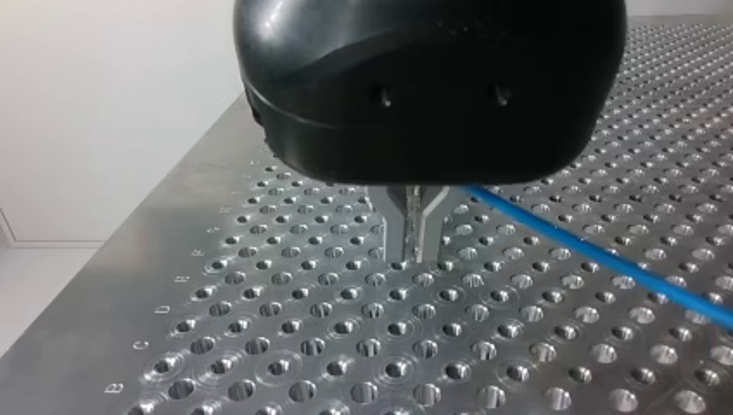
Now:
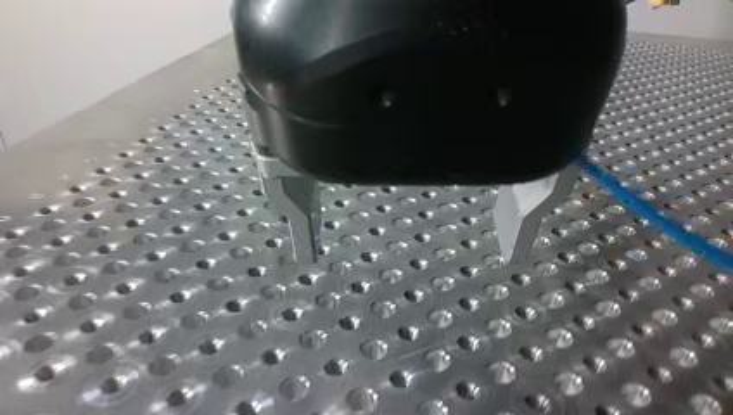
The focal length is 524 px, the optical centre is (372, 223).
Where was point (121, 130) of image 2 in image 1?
[223, 192]
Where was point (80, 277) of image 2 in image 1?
[282, 363]
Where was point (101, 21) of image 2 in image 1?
[85, 66]
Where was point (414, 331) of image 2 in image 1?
[646, 372]
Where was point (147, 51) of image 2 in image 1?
[137, 90]
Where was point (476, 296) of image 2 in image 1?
[681, 324]
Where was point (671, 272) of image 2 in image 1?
out of view
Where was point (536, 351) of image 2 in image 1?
out of view
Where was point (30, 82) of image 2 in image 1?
[17, 137]
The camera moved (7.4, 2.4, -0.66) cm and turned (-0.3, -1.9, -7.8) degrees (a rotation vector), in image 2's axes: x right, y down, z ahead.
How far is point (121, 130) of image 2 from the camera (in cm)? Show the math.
In image 1: (223, 192)
Lens distortion: small
Without the rotation = (223, 192) rotated by (0.3, 1.9, 7.8) degrees = (247, 171)
Disparity in x = 247 - 121 = 126 px
Pixels from centre = 247 - 372 = -125 px
Depth = (focal length * move right - pixels from centre * move ahead) / disparity = (524 * 7.4 - (-125) * (-0.66)) / 126 = (3877.6 - 82.5) / 126 = 3795.1 / 126 = 30.1 cm
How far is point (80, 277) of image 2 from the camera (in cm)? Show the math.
In image 1: (282, 363)
Lens distortion: small
Without the rotation = (282, 363) rotated by (0.3, 1.9, 7.8) degrees = (282, 347)
Disparity in x = 282 - 80 = 202 px
Pixels from centre = 282 - 372 = -90 px
Depth = (focal length * move right - pixels from centre * move ahead) / disparity = (524 * 7.4 - (-90) * (-0.66)) / 202 = (3877.6 - 59.4) / 202 = 3818.2 / 202 = 18.9 cm
